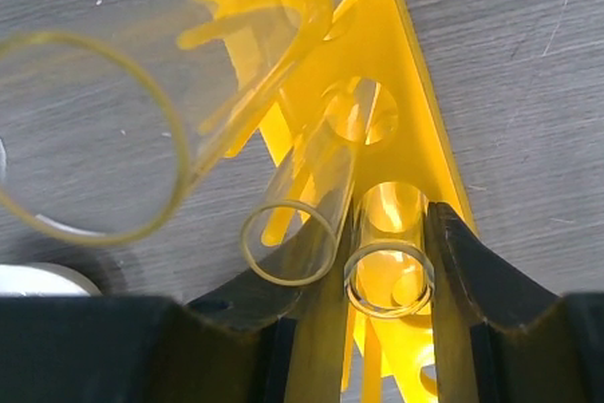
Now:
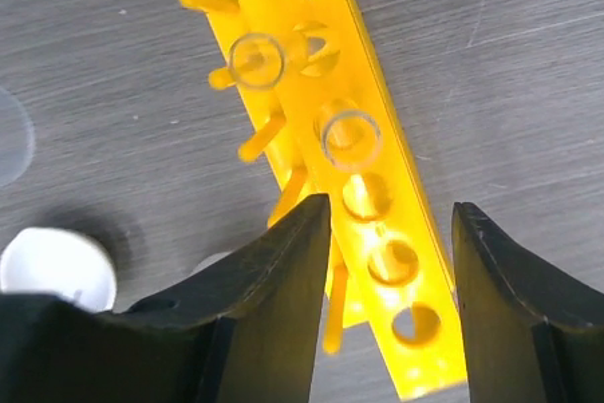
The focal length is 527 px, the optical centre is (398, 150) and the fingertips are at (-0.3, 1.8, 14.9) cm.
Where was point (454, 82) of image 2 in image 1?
[522, 98]
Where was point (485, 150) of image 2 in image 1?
[553, 180]
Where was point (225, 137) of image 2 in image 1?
[233, 157]
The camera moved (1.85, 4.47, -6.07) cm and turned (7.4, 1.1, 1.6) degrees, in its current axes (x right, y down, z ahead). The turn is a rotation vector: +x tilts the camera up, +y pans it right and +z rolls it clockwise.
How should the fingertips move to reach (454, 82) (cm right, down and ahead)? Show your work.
Same point in image 1: (522, 98)
Lens distortion: small
Corrected for the turn = (522, 98) rotated by (-7.4, -1.1, -1.6) degrees = (510, 163)
Parallax in y = 163 - 82 = 81 px
Pixels from centre = 163 - 150 = 13 px
Depth = (focal length · move down - pixels from centre · move ahead) / parallax = (527 · 4.47 - 13 · (-6.07)) / 81 = (2355.69 - (-78.91)) / 81 = 2434.6 / 81 = 30.1 cm
Right of the camera = (x - centre x) · depth / focal length = (454 - 398) · 30.1 / 527 = 3.2 cm
Down from the camera = (y - centre y) · depth / focal length = (82 - 150) · 30.1 / 527 = -3.9 cm
From the fingertips = (right, down, depth) - fingertips = (3.2, -3.9, 30.1) - (-0.3, 1.8, 14.9) = (3.5, -5.7, 15.2) cm
If I closed now, would that point be between the fingertips? no
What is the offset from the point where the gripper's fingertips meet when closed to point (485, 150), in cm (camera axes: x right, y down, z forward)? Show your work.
Same point in image 1: (553, 180)
Lens distortion: small
Corrected for the turn = (553, 180) rotated by (-7.4, -1.1, -1.6) degrees = (546, 245)
Parallax in y = 245 - 150 = 95 px
Pixels from centre = 245 - 150 = 95 px
Depth = (focal length · move down - pixels from centre · move ahead) / parallax = (527 · 4.47 - 95 · (-6.07)) / 95 = (2355.69 - (-576.65)) / 95 = 2932.34 / 95 = 30.9 cm
Right of the camera = (x - centre x) · depth / focal length = (485 - 398) · 30.9 / 527 = 5.1 cm
Down from the camera = (y - centre y) · depth / focal length = (150 - 150) · 30.9 / 527 = 0.0 cm
From the fingertips = (right, down, depth) - fingertips = (5.1, 0.0, 30.9) - (-0.3, 1.8, 14.9) = (5.4, -1.8, 16.0) cm
If I closed now, would that point be between the fingertips? no
